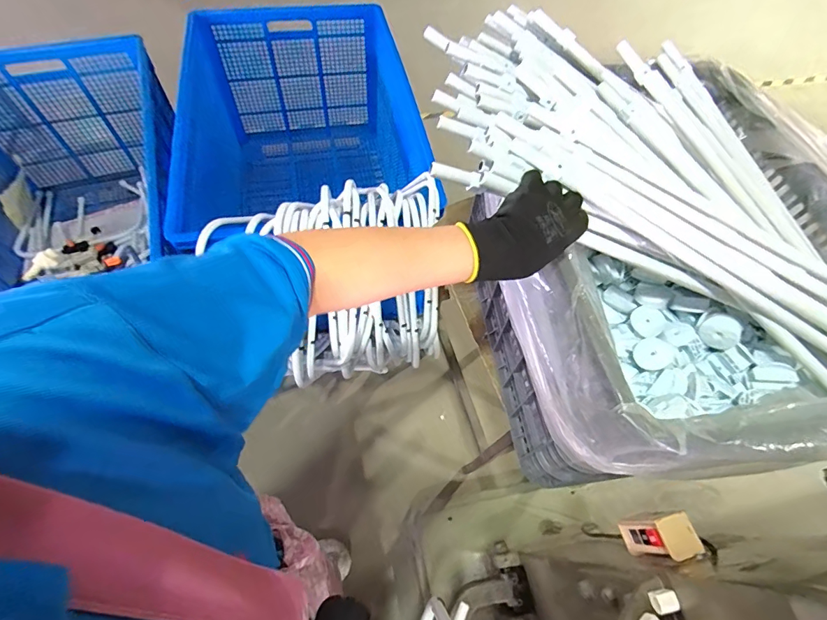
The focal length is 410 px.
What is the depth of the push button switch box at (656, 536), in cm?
57.2
